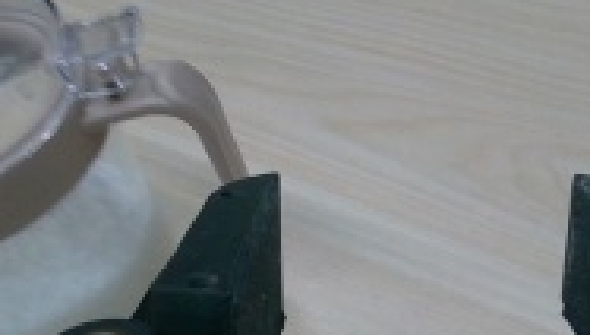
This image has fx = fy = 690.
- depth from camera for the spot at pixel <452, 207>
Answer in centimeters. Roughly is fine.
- 24 centimeters
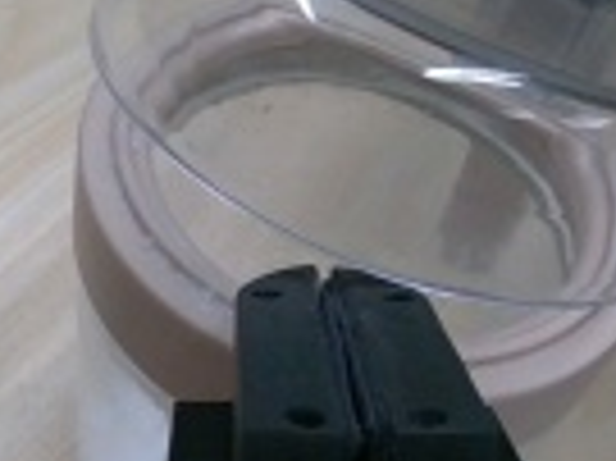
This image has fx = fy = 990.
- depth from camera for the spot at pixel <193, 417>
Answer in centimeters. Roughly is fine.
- 9 centimeters
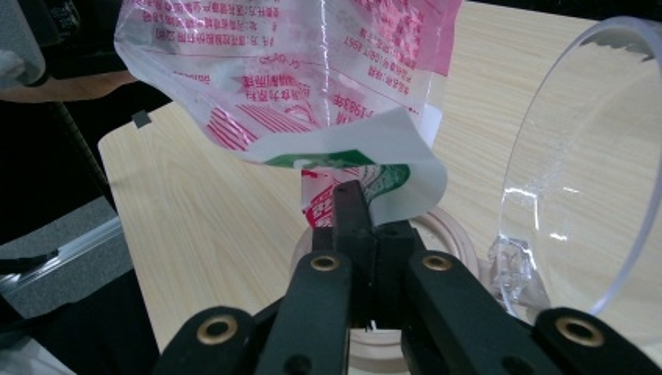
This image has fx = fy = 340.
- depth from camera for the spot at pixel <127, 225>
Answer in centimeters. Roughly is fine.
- 33 centimeters
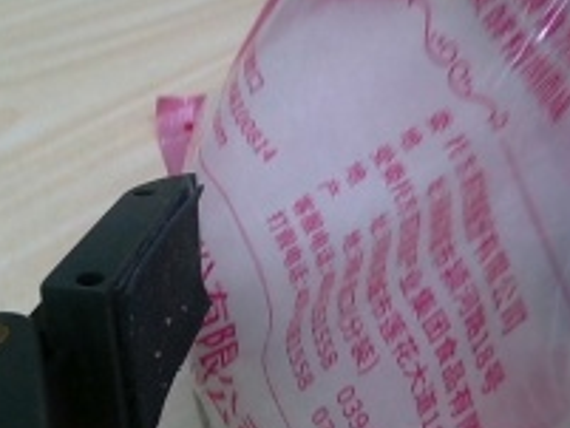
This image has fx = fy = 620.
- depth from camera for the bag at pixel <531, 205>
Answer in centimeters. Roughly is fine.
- 7 centimeters
